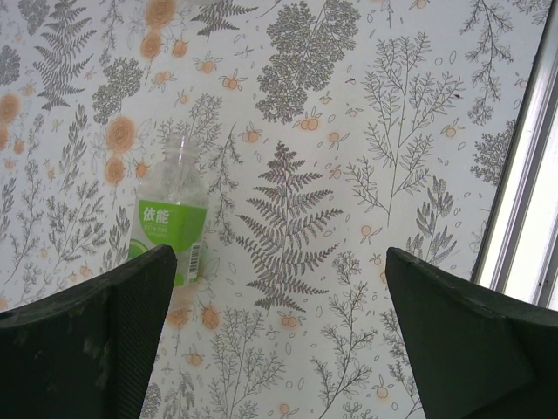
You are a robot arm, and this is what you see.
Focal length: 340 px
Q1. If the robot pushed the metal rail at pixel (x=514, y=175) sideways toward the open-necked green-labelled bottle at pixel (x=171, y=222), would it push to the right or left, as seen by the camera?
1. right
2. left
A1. 2

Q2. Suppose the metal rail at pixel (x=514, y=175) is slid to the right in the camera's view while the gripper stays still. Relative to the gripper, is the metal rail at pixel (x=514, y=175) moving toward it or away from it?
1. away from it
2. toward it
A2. 1

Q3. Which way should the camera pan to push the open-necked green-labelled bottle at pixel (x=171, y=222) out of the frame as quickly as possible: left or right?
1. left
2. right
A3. 2

